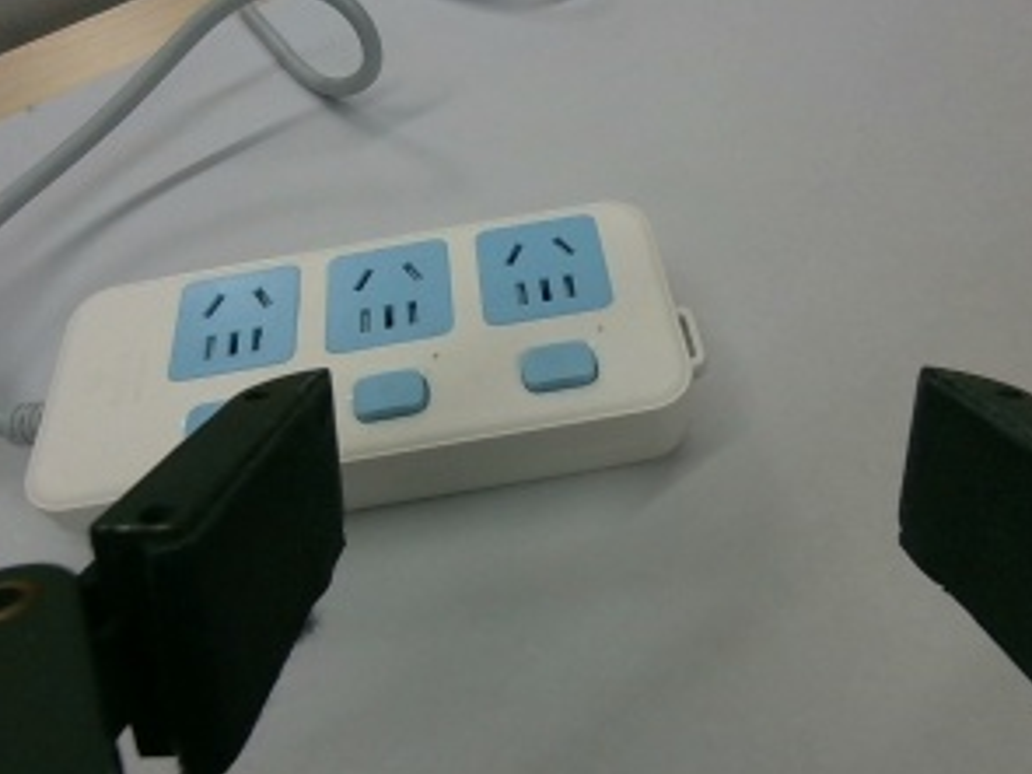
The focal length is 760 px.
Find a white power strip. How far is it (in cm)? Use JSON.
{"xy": [498, 330], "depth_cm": 19.7}
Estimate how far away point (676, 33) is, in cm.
31.6
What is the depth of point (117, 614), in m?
0.067
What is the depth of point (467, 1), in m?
0.342
